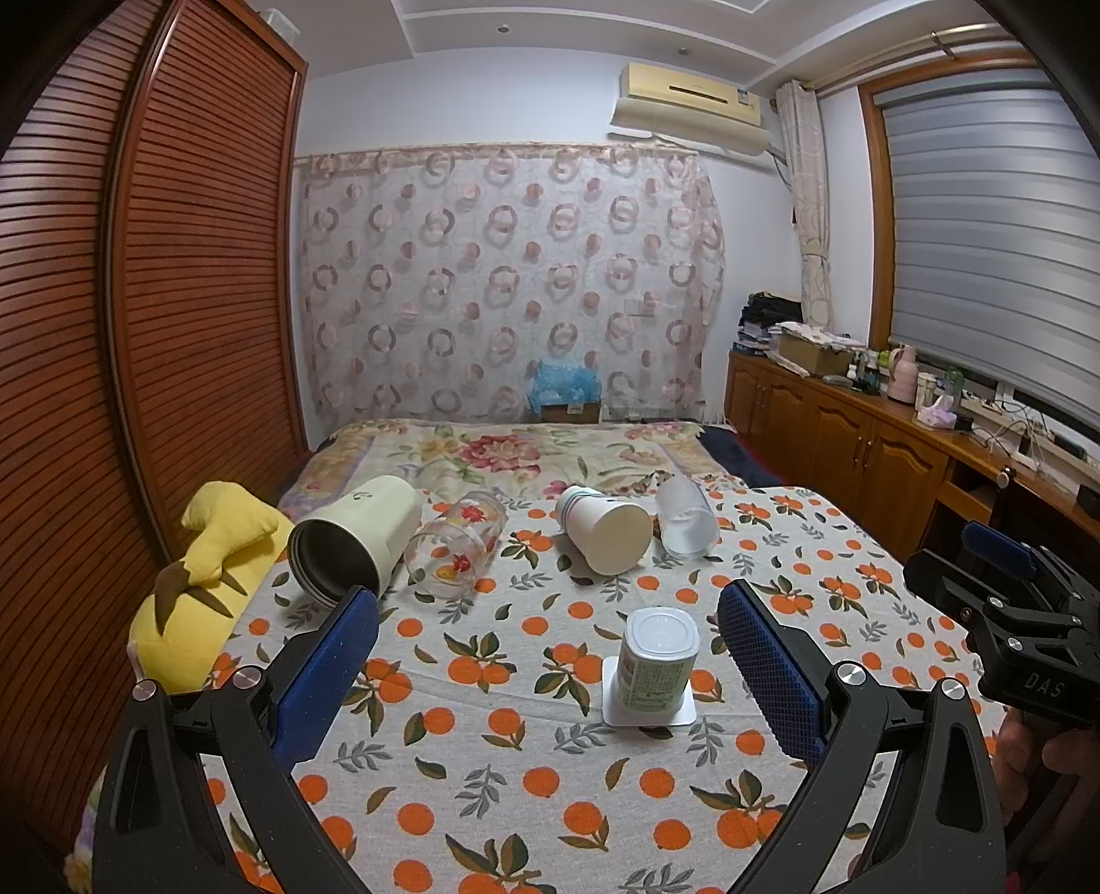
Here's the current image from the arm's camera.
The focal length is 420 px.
### Which direction, right or left, would you tug the yellow plush toy to get it nearer the middle of the image?
A. left B. right
B

### Once the picture is given a quarter turn to the left, is the yellow plush toy positioned higher or lower than the white paper cup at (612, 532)?
A. higher B. lower
B

